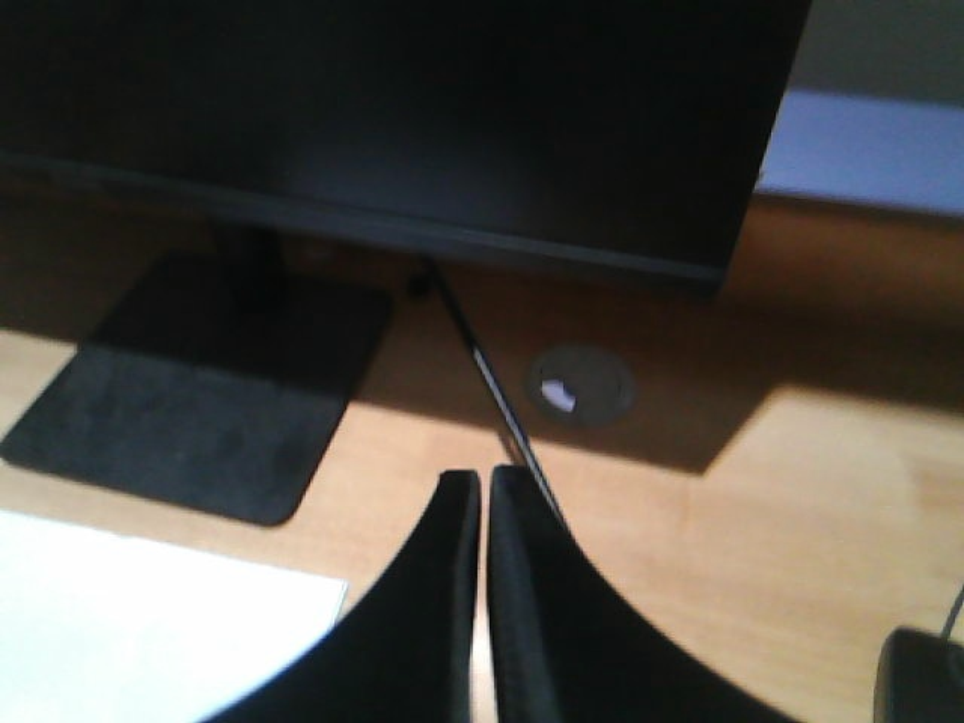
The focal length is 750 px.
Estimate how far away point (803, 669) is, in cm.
33.8
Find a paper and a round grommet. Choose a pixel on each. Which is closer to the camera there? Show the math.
Paper: pixel (134, 618), depth: about 35.0 cm
Round grommet: pixel (579, 383), depth: about 46.6 cm
Comparison: 35.0 < 46.6
Closer to the camera: paper
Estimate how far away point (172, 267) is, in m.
0.536
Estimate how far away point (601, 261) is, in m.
0.296
